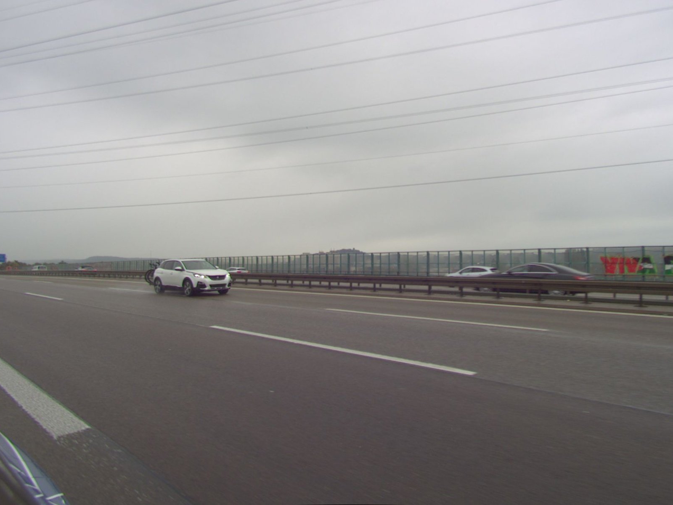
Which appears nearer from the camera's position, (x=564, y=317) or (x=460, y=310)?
(x=564, y=317)

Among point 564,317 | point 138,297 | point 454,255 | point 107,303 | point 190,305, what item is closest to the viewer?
point 564,317

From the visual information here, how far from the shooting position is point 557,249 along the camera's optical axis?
3087 cm

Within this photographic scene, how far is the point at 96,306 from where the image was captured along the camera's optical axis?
1408 cm

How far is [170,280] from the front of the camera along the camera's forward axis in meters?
19.1

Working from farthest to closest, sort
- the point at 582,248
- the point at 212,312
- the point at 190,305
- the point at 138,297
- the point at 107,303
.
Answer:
the point at 582,248
the point at 138,297
the point at 107,303
the point at 190,305
the point at 212,312

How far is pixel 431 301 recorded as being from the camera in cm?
1324

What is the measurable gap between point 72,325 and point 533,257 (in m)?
30.9

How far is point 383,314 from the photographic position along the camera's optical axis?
1029cm

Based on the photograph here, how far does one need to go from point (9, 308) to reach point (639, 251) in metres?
33.8

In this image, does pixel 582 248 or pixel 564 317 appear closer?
pixel 564 317

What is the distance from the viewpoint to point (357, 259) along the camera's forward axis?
44872 mm

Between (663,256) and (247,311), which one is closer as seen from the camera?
(247,311)

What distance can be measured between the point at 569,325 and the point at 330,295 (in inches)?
386

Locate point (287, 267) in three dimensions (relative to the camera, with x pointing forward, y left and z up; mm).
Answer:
(52942, 6154, -1754)

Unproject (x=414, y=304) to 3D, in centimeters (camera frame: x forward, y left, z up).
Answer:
(1267, -239, -153)

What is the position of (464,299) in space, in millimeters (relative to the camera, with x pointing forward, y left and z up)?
(13703, -4228, -1490)

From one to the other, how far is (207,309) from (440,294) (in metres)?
7.72

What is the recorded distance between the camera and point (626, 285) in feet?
36.3

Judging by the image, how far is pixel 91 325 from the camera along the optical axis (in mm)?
10052

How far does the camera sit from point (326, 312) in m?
11.1

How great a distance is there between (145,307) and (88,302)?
3.55 meters

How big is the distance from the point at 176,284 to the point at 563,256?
26706 mm
